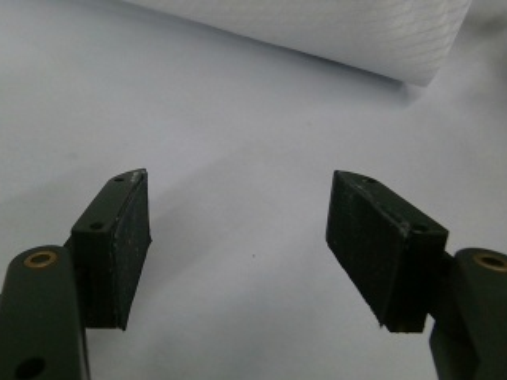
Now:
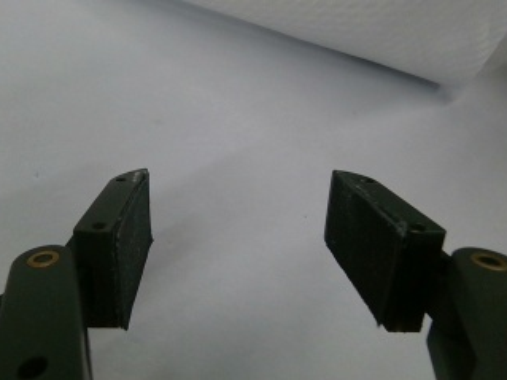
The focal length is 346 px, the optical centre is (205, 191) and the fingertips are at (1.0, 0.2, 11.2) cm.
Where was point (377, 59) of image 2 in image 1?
[336, 57]
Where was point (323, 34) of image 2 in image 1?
[277, 31]
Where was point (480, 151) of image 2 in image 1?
[450, 152]
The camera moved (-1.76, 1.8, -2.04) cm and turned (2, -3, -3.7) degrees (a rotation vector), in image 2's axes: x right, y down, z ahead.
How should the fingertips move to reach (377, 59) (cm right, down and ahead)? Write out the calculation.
Match in image 1: (336, 57)
Lens distortion: small
Without the rotation = (336, 57) rotated by (-2, 3, 3.7) degrees = (363, 77)
Shift in y = 77 - 59 = 18 px
Pixels from centre = 77 - 191 = -114 px
Depth = (focal length × move down - pixels from centre × move ahead) / shift = (346 × 1.8 - (-114) × (-2.04)) / 18 = (622.8 - 232.56) / 18 = 390.24 / 18 = 21.7 cm
Right of the camera = (x - centre x) × depth / focal length = (377 - 205) × 21.7 / 346 = 10.8 cm
Down from the camera = (y - centre y) × depth / focal length = (59 - 191) × 21.7 / 346 = -8.3 cm
From the fingertips = (right, down, depth) - fingertips = (10.8, -8.3, 21.7) - (1.0, 0.2, 11.2) = (9.8, -8.5, 10.5) cm
If I closed now, would that point be between the fingertips? no
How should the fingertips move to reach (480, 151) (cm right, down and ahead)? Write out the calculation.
Match in image 1: (450, 152)
Lens distortion: small
Without the rotation = (450, 152) rotated by (-2, 3, 3.7) degrees = (479, 180)
Shift in y = 180 - 151 = 29 px
Pixels from centre = 180 - 191 = -11 px
Depth = (focal length × move down - pixels from centre × move ahead) / shift = (346 × 1.8 - (-11) × (-2.04)) / 29 = (622.8 - 22.44) / 29 = 600.36 / 29 = 20.7 cm
Right of the camera ≈ 16.7 cm
Down from the camera ≈ -2.4 cm
From the fingertips = (right, down, depth) - fingertips = (16.7, -2.4, 20.7) - (1.0, 0.2, 11.2) = (15.7, -2.6, 9.5) cm
If I closed now, would that point be between the fingertips? no
